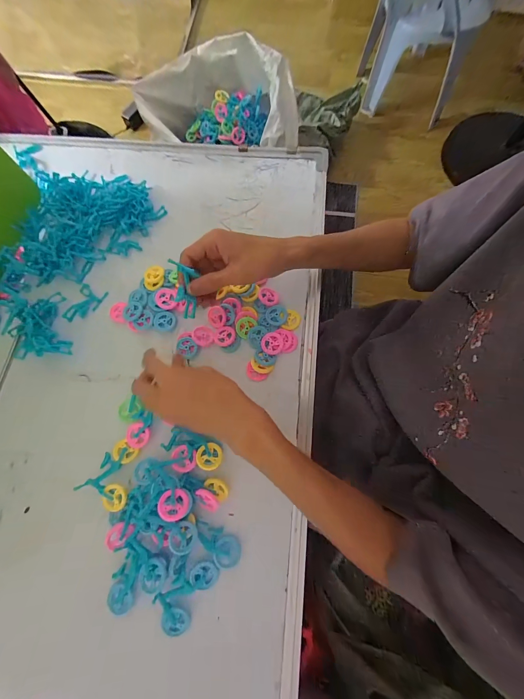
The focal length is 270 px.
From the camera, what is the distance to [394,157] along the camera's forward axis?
105.4 cm

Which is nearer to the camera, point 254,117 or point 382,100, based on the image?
point 254,117

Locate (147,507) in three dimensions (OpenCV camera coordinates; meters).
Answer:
(-0.122, 0.168, 0.289)

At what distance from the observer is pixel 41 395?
360mm

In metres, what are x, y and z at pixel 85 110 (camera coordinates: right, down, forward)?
(-0.774, -1.046, 1.191)

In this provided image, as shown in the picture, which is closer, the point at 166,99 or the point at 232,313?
the point at 232,313

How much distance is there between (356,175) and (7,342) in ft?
3.86

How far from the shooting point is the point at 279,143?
55.2 centimetres

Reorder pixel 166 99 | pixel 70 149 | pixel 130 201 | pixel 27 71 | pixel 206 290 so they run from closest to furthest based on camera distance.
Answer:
pixel 206 290
pixel 130 201
pixel 70 149
pixel 166 99
pixel 27 71

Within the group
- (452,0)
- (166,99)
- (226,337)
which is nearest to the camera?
(226,337)

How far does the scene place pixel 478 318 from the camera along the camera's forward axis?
27.4 cm

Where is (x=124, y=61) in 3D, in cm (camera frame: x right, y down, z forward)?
(-62.8, -131.8, 124.5)

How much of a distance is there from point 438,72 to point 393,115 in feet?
0.67

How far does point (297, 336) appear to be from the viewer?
36.7 centimetres

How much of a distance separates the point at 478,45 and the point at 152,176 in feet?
4.22

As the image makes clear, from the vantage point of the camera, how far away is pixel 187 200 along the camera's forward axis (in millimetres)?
440

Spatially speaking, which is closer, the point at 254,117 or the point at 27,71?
the point at 254,117

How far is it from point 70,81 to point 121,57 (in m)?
0.27

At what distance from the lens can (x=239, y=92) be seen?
0.63 m

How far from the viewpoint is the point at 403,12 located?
86.3 cm

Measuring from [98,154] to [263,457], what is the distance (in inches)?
22.14

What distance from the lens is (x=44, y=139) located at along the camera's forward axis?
481mm

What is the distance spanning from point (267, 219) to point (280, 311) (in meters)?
0.17
